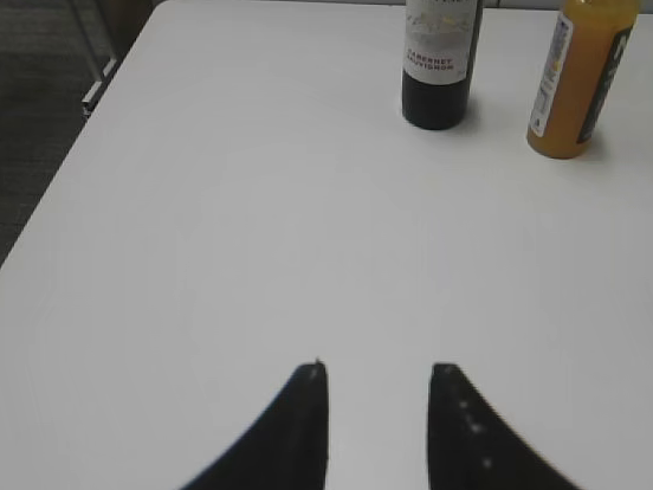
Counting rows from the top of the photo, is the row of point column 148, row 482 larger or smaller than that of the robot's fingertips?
Larger.
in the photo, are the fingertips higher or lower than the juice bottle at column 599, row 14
Lower.
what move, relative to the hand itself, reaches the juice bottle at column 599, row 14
Right by 0.147m, then up by 0.084m, then forward by 0.312m.
